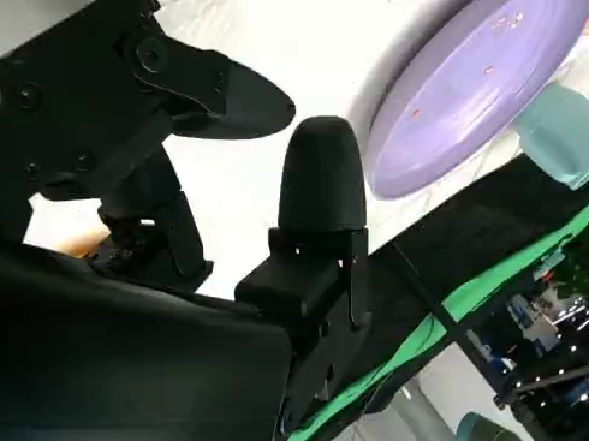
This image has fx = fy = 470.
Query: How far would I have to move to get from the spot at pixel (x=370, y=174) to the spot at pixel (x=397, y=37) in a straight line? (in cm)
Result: about 9.1 centimetres
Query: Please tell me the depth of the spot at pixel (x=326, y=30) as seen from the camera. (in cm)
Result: about 21.1 centimetres
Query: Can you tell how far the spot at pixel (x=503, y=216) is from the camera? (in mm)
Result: about 941 millimetres
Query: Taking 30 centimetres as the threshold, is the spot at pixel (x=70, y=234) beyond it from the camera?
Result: no
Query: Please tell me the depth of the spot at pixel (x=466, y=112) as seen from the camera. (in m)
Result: about 0.386 metres
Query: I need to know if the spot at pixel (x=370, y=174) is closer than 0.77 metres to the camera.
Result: yes
